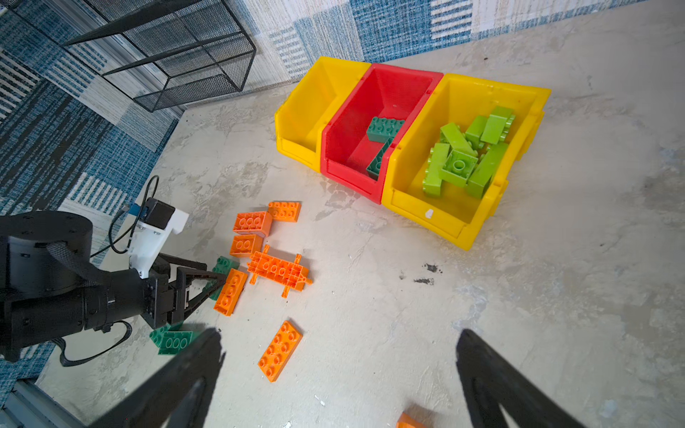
Question: Would pulling the yellow container at (465, 97) to the right bring it closer to the centre of the photo?
Answer: No

Question: Splitting the photo down the middle, which half would be safe to throw away if the yellow container at (465, 97) is needed, right or left?
Answer: Left

